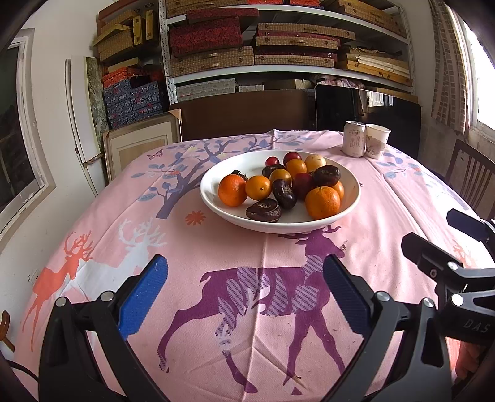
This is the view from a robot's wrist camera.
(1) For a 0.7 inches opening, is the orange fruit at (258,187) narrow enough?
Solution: No
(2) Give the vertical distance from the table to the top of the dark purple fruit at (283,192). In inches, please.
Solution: 1.9
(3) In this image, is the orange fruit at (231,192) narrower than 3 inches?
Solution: Yes
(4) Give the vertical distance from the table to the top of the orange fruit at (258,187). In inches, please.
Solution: 2.0
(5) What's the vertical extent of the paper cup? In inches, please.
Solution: 3.3
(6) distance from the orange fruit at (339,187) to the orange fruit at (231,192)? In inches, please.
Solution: 6.1
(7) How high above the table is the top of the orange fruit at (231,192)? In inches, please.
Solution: 1.9
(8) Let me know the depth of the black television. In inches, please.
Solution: 38.2
